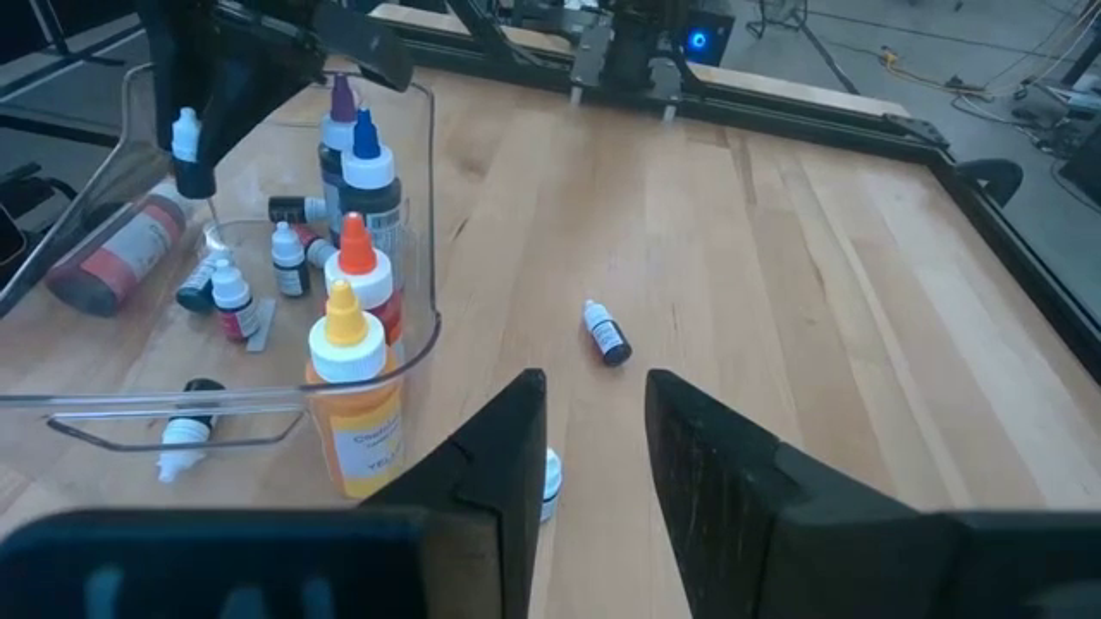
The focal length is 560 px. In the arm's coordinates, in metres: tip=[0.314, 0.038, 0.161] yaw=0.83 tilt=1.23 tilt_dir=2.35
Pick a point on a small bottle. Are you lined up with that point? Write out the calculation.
Small bottle: at (606, 332)
Spot straight below the gripper: below the picture
Error right in the picture ≈ 0.043 m
Error up in the picture ≈ 0.180 m
Picture right, in the arm's axes = (cos(yaw), sin(yaw)) = (cos(0.83), sin(0.83)) = (0.675, 0.738)
Picture up, in the arm's axes = (-sin(yaw), cos(yaw)) = (-0.738, 0.675)
Move = error right * picture right + error up * picture up = 0.043 * (0.675, 0.738) + 0.180 * (-0.738, 0.675) = (-0.104, 0.153) m
New position = tip + move = (0.314, 0.038) + (-0.104, 0.153) = (0.210, 0.191) m
Length of the move = sqrt((-0.104)^2 + 0.153^2) = 0.185 m
Lined up (within 0.02 m)? 0.185 >= 0.02, so no
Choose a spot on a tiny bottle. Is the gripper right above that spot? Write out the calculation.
Tiny bottle: at (184, 429)
Spot straight below the gripper: below the picture
Error right in the picture ≈ -0.159 m
Error up in the picture ≈ 0.085 m
Picture right, in the arm's axes = (cos(yaw), sin(yaw)) = (cos(0.83), sin(0.83)) = (0.675, 0.738)
Picture up, in the arm's axes = (-sin(yaw), cos(yaw)) = (-0.738, 0.675)
Move = error right * picture right + error up * picture up = -0.159 * (0.675, 0.738) + 0.085 * (-0.738, 0.675) = (-0.170, -0.060) m
New position = tip + move = (0.314, 0.038) + (-0.170, -0.060) = (0.144, -0.022) m
Length of the move = sqrt((-0.170)^2 + (-0.060)^2) = 0.180 m
Lined up (within 0.02 m)? 0.180 >= 0.02, so no
